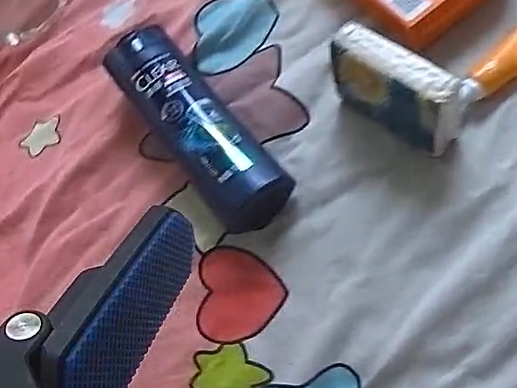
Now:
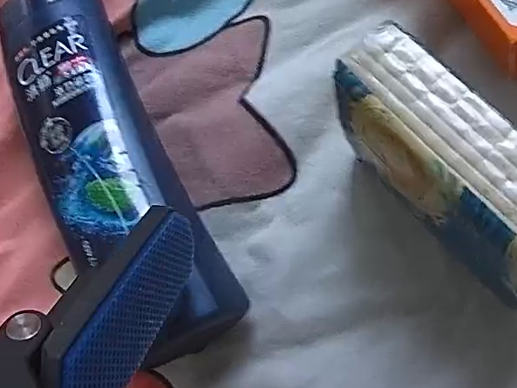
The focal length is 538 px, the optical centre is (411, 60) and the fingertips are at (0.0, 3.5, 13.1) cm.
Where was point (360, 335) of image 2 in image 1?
[357, 190]
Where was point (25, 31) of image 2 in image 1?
[125, 67]
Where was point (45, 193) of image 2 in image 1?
[167, 148]
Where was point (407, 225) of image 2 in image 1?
[372, 130]
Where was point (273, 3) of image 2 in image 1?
[280, 36]
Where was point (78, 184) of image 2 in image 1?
[192, 131]
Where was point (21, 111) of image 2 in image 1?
[141, 105]
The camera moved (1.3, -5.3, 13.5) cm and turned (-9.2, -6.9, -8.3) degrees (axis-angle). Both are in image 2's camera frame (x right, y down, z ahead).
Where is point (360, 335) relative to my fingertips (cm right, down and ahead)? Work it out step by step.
Same point in image 1: (357, 190)
Lens distortion: too large to triangulate
Depth by eye ≈ 12.6 cm
Right of the camera ≈ -1.3 cm
Down from the camera ≈ 7.1 cm
Offset = (right, down, depth) - fingertips = (-1.3, 7.1, 12.6) - (0.0, 3.5, 13.1) = (-1.3, 3.6, -0.5) cm
Would closing now pinch that exact spot? no
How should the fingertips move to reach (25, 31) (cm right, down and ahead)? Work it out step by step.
Same point in image 1: (125, 67)
Lens distortion: too large to triangulate
Depth by eye ≈ 14.3 cm
Right of the camera ≈ -12.6 cm
Down from the camera ≈ -0.9 cm
Offset = (right, down, depth) - fingertips = (-12.6, -0.9, 14.3) - (0.0, 3.5, 13.1) = (-12.6, -4.4, 1.2) cm
Would closing now pinch that exact spot? no
